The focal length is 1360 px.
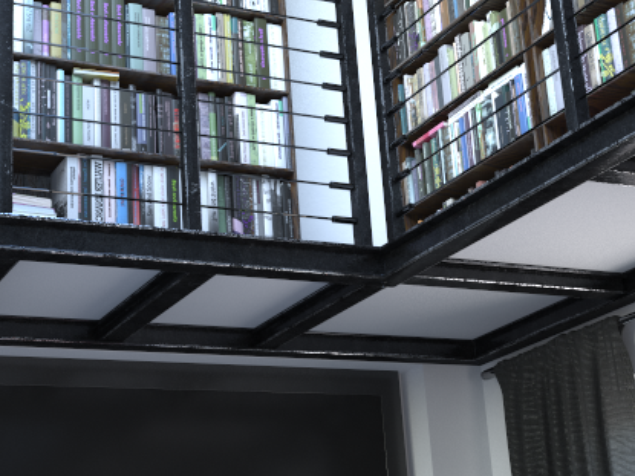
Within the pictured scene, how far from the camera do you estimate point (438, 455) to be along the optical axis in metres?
4.83

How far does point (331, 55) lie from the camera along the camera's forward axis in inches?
158

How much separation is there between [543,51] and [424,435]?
4.75 feet

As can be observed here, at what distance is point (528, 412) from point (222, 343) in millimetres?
1055

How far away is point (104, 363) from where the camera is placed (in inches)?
177

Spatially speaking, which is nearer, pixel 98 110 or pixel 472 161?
pixel 98 110

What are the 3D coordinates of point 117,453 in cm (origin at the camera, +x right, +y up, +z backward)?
(-64, -70, -442)

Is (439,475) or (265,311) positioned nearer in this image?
(265,311)

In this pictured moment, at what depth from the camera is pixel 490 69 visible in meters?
4.66

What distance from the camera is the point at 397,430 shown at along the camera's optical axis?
492 cm

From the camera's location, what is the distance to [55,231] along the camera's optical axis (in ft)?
11.3

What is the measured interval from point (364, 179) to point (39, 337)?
116cm

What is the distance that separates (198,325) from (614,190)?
1586 mm

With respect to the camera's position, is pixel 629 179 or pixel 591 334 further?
pixel 591 334

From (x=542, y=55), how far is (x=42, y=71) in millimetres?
1603

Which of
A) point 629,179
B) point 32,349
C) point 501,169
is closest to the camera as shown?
point 629,179

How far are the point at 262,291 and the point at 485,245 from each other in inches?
28.5

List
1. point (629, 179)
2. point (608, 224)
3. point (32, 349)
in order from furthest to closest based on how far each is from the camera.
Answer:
point (32, 349)
point (608, 224)
point (629, 179)

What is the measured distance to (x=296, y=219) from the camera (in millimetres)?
4522

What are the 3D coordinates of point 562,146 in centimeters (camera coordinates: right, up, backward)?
(57, 21, -314)

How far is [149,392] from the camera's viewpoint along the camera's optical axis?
14.9 ft

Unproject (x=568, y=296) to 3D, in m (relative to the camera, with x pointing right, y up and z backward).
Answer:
(0.78, -0.18, -4.19)

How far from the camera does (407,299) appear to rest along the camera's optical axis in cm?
434
